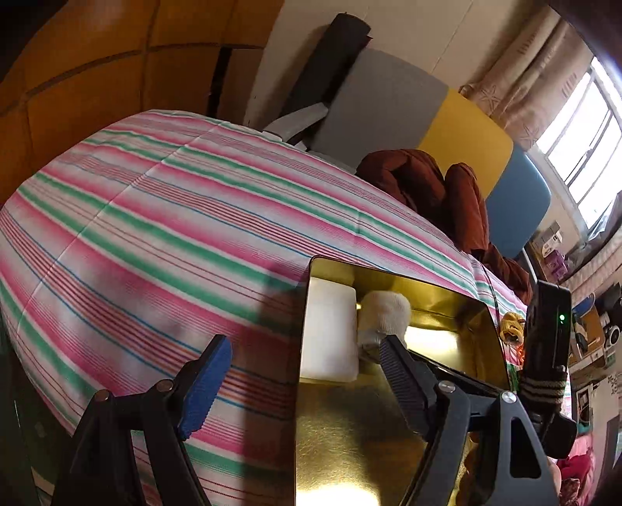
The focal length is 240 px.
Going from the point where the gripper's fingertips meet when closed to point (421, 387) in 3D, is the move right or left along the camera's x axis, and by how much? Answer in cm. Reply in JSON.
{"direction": "right", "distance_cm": 4.3}

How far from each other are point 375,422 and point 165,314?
21.4 centimetres

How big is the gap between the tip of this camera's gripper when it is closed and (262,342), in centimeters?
8.4

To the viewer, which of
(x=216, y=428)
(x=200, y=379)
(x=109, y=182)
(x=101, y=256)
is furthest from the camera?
(x=109, y=182)

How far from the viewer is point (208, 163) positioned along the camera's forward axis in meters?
0.32

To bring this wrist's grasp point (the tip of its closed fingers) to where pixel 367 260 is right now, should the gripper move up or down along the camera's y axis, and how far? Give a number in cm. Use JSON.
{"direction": "up", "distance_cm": 5.0}

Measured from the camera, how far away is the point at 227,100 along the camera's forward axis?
34.14 inches

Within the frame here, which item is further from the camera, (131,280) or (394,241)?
(394,241)

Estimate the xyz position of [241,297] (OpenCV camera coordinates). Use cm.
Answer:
(-6.1, 2.4, 21.9)

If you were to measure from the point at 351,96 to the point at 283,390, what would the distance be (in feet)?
3.15

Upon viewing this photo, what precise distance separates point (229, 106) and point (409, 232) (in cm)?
106.6

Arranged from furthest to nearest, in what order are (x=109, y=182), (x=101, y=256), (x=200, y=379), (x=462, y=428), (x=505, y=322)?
(x=505, y=322) → (x=109, y=182) → (x=101, y=256) → (x=200, y=379) → (x=462, y=428)

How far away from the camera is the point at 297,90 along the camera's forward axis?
2.649 feet

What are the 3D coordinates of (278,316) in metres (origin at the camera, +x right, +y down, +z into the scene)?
(-0.025, 0.042, 0.220)

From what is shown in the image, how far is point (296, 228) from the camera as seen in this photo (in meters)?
0.30

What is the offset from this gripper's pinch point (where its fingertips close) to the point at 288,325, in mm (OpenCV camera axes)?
(-16, 15, 87)

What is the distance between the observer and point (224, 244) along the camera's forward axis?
24.7cm

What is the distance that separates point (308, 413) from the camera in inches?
6.84

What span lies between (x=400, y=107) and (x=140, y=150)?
86.3 cm

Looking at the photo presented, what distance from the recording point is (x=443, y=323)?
282 mm

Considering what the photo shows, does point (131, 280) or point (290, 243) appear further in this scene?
point (290, 243)

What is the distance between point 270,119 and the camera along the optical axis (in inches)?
45.02

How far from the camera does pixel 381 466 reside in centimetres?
15.5

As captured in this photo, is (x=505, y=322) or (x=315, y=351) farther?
(x=505, y=322)

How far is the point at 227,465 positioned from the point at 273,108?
1.42 m

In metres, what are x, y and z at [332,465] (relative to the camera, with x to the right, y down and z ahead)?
(0.023, 0.160, 0.149)

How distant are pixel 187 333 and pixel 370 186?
16.09 inches
